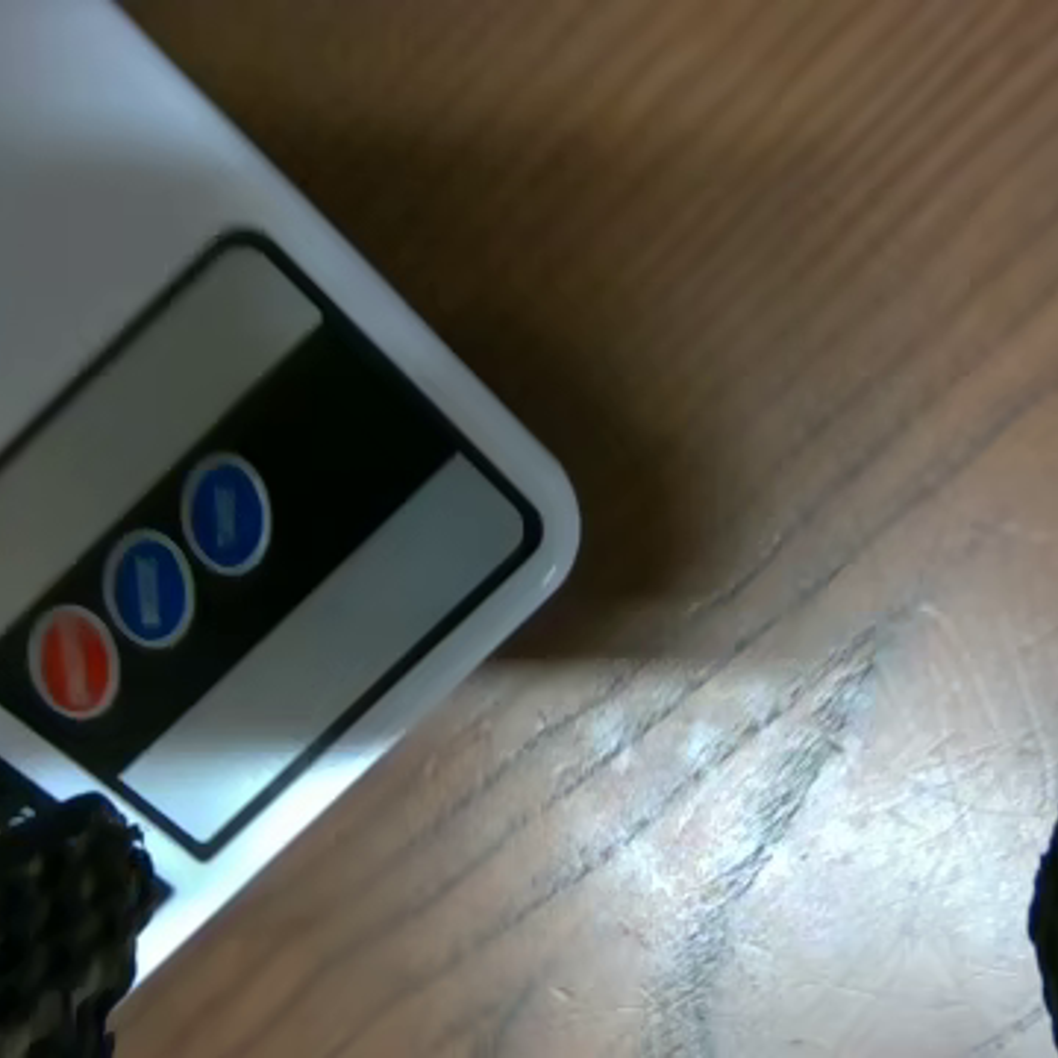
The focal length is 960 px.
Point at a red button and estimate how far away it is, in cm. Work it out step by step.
Location: (74, 648)
Opposite edges: (73, 606), (73, 718)
Size in the image = 718 − 606 = 112 px
Physical size ≈ 1.5 cm
Depth = focal length × physical size / size in the image = 960 × 1.5 / 112 = 12.9 cm
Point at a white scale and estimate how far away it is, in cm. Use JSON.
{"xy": [113, 515], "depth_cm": 12.0}
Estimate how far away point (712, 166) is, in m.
0.141
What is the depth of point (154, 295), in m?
0.115
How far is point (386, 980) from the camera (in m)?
0.153
